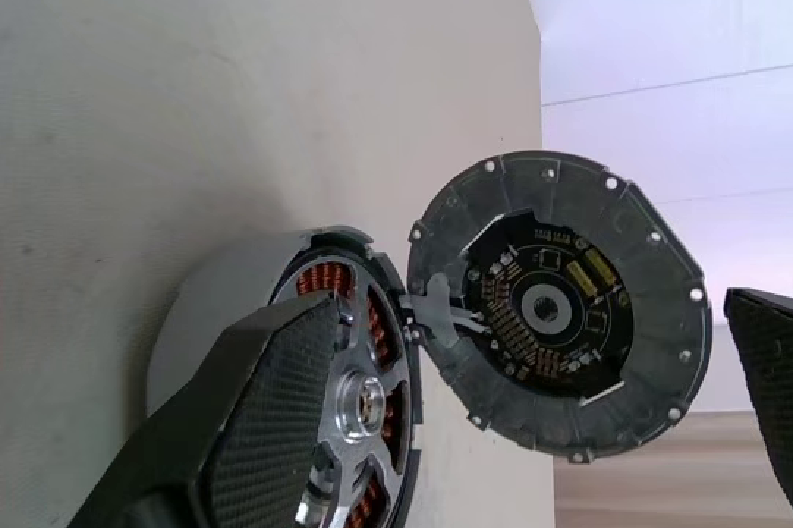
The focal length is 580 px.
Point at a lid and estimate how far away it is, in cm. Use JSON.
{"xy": [559, 301], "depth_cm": 14.2}
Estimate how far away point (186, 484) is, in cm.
5.6
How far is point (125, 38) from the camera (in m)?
0.124
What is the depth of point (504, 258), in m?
0.146
